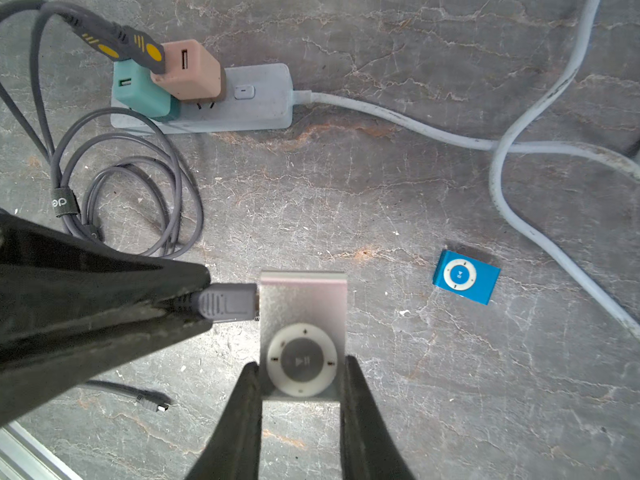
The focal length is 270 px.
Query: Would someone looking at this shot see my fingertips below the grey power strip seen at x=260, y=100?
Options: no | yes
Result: yes
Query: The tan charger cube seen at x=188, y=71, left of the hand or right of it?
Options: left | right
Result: left
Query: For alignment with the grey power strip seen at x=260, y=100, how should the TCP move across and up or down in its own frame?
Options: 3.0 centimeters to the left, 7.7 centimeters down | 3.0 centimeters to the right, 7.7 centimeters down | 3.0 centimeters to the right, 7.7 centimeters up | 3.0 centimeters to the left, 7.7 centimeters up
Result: 3.0 centimeters to the left, 7.7 centimeters up
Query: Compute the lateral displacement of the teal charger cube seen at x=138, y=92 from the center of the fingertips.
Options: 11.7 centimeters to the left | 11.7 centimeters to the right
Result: 11.7 centimeters to the left
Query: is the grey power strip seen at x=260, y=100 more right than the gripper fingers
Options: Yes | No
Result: No
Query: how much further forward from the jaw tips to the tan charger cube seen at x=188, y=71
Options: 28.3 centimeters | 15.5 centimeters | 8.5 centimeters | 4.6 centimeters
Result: 15.5 centimeters
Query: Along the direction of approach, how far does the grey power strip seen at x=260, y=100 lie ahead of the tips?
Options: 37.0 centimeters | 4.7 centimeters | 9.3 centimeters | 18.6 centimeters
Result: 18.6 centimeters
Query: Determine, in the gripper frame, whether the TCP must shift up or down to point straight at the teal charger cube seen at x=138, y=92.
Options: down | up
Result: up
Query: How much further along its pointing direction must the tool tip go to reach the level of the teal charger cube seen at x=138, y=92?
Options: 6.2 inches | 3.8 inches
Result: 6.2 inches
